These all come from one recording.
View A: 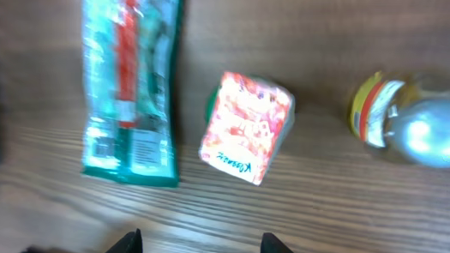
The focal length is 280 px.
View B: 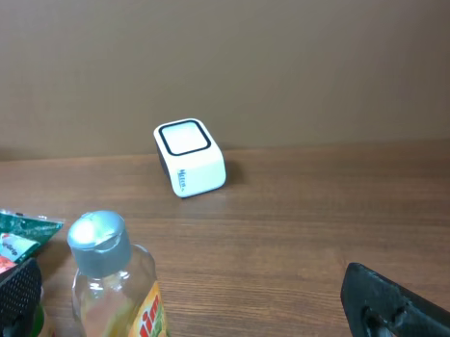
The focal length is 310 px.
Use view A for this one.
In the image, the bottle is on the right.
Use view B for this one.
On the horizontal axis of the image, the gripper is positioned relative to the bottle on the right.
